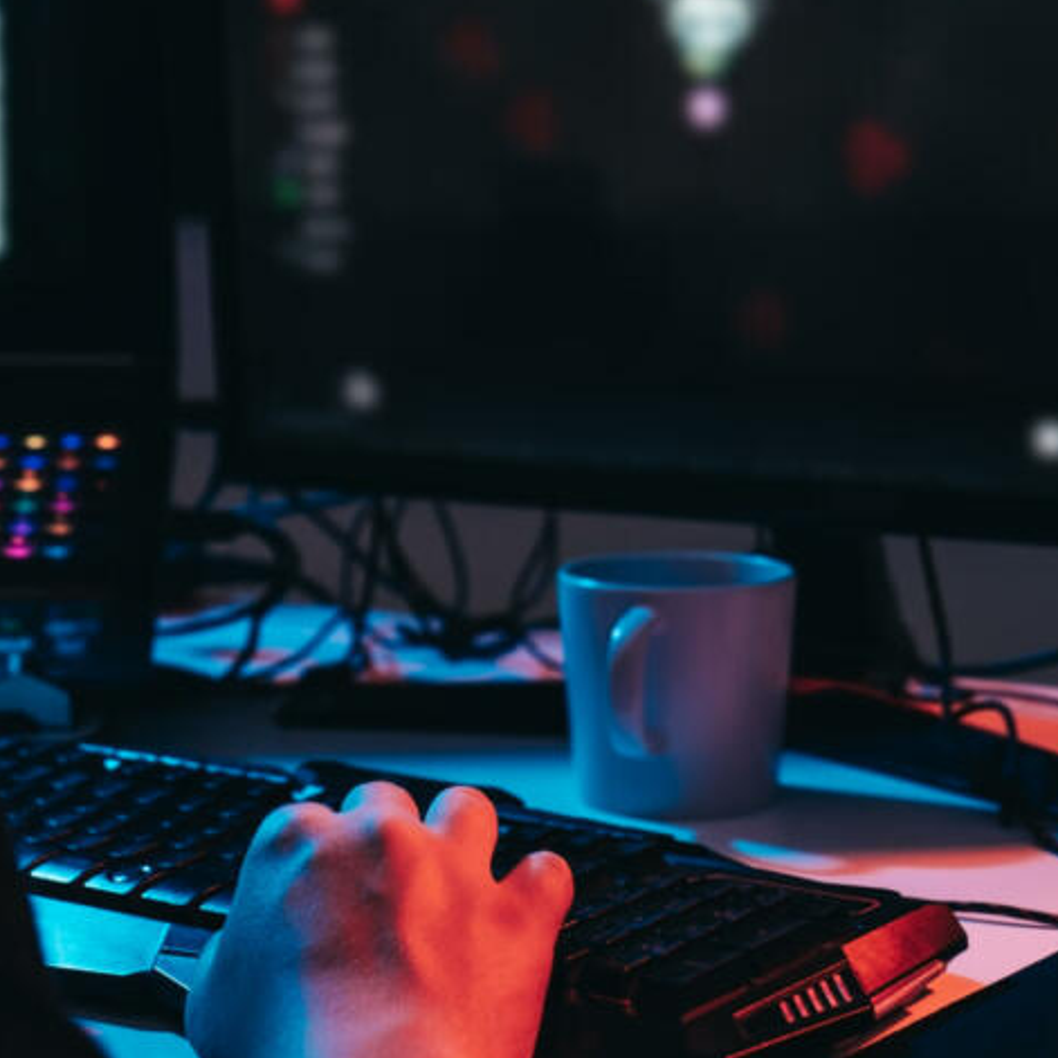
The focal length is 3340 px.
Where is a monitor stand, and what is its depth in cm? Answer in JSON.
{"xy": [825, 706], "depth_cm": 145.4}
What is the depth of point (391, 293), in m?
1.494
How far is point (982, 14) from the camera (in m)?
1.320
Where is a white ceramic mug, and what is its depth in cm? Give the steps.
Position in the image: (677, 681)
Endpoints: (677, 816), (679, 551)
Size in the image = √((679 − 677)² + (816 − 551)²) = 265 px
Real size ≈ 10.6 cm
Distance from the camera = focal length × real size / size in the image = 3340 × 10.6 / 265 = 133.6 cm
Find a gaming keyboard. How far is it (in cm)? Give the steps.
Position in the image: (625, 937)
Endpoints: (10, 821), (906, 1000)
Size in the image = √((906 − 10)² + (1000 − 821)²) = 914 px
Real size ≈ 30.9 cm
Distance from the camera = focal length × real size / size in the image = 3340 × 30.9 / 914 = 112.9 cm
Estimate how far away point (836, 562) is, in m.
1.503
